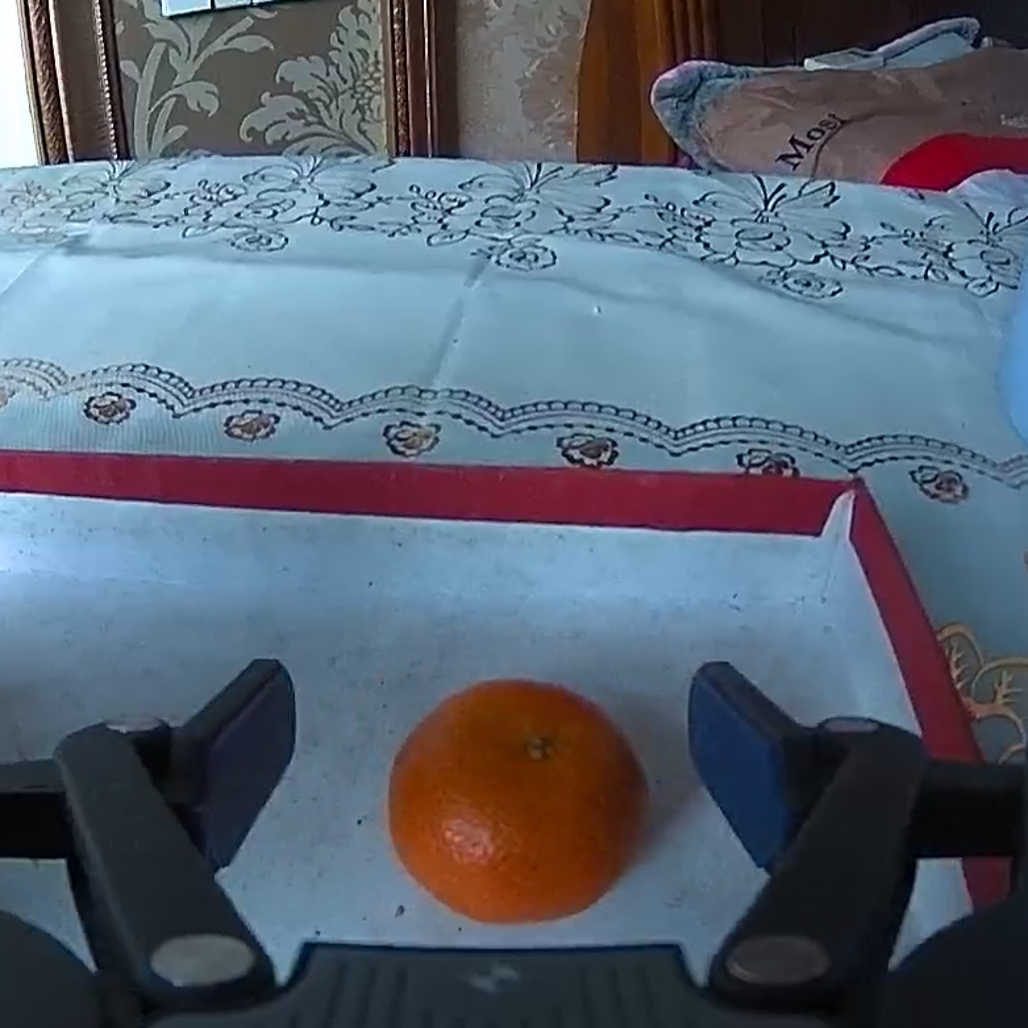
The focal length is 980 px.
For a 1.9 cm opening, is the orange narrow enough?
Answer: no
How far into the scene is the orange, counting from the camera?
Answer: 14.8 cm
